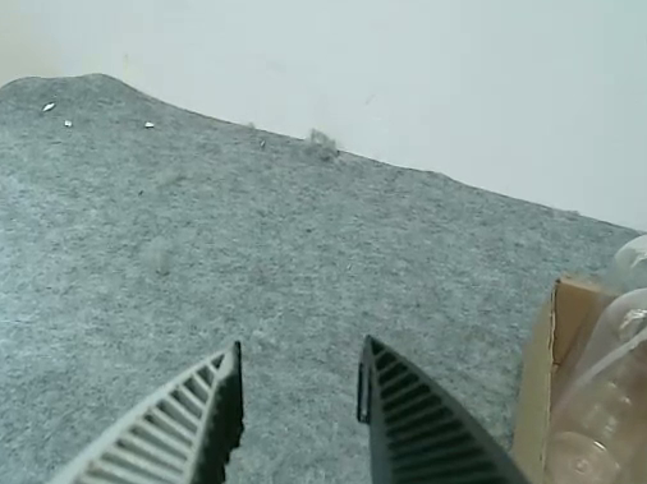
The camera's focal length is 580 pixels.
Where along the depth axis is point (514, 24), counting from the camera?
41.8 cm.
Is point (595, 335) in front of point (499, 155), as seen from the camera?
Yes.
From where the camera sits, does point (485, 387) lie nearer than point (553, 5)?
Yes.
